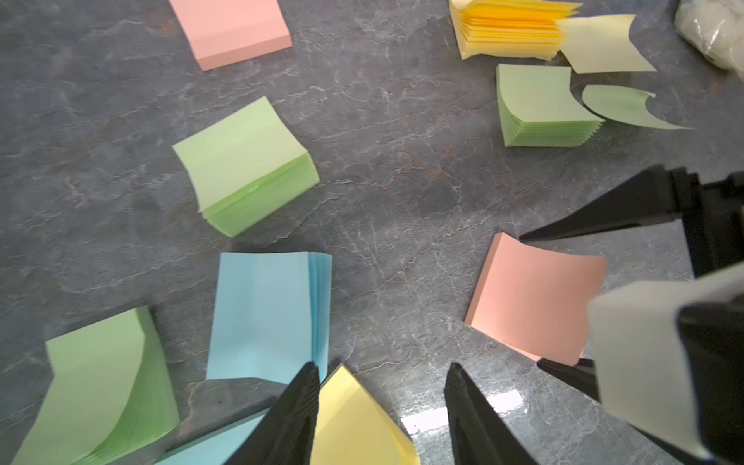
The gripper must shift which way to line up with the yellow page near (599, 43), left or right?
right
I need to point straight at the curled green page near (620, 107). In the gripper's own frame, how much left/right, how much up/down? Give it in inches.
right: 9.9 inches, up: 2.9 inches
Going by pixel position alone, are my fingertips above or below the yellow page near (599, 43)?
below
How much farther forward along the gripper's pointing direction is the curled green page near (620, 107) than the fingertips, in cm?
23.1 centimetres
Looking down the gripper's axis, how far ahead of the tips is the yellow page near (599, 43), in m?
0.269 metres
